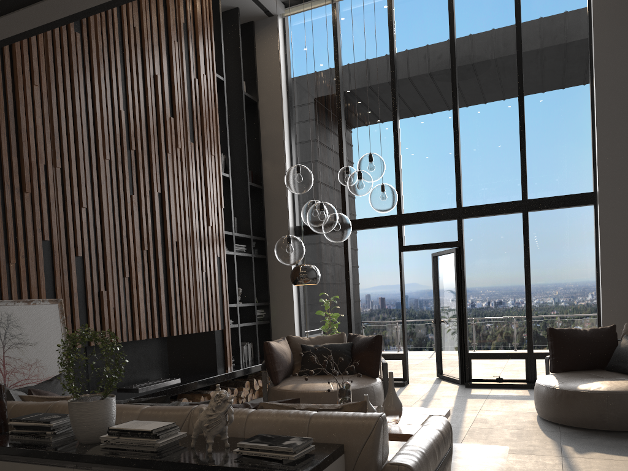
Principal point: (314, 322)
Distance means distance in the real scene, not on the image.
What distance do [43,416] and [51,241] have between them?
244 cm

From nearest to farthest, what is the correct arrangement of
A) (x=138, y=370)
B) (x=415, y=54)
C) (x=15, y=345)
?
1. (x=15, y=345)
2. (x=138, y=370)
3. (x=415, y=54)

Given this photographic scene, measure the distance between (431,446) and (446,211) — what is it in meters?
5.61

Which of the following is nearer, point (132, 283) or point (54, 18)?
point (54, 18)

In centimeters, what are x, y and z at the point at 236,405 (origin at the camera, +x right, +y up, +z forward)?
(-42, -45, 290)

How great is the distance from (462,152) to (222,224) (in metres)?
3.50

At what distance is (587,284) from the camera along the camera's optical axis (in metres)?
7.02

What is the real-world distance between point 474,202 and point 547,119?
1.37m

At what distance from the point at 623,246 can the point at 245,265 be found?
16.8ft

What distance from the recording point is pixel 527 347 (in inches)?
286

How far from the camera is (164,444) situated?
2368 mm

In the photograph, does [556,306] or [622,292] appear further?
[556,306]

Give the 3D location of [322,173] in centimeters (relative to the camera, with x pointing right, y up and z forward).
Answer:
(14, 234, 841)

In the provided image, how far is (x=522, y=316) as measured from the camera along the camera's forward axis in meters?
7.37

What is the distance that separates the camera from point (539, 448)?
4441mm

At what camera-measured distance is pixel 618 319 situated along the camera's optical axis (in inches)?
263

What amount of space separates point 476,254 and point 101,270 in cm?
497

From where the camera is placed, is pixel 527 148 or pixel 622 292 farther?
pixel 527 148

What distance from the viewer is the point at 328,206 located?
3.98 meters

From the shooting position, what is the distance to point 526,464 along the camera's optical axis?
4056 millimetres

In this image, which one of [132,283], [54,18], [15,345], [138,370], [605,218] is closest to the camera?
[54,18]

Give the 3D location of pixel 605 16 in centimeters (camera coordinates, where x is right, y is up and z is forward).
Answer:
(355, 373, 654)

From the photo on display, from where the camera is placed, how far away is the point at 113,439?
7.91 ft
